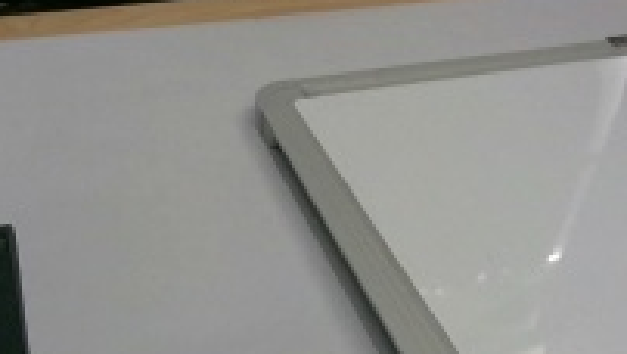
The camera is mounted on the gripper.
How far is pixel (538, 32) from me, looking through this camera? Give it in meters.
0.419 meters
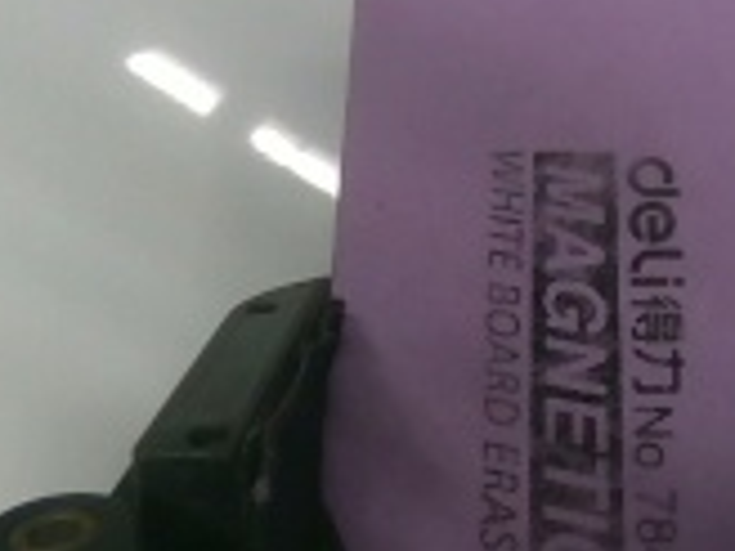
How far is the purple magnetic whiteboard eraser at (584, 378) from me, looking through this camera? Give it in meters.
0.081 meters
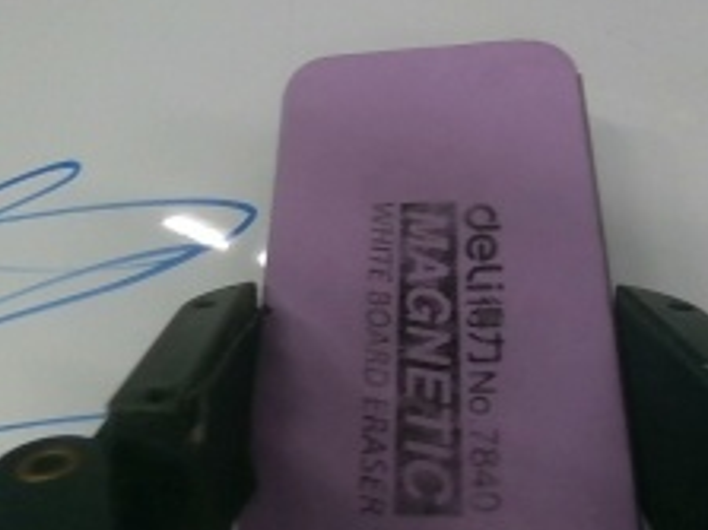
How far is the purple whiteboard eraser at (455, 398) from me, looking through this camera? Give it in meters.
0.081 meters
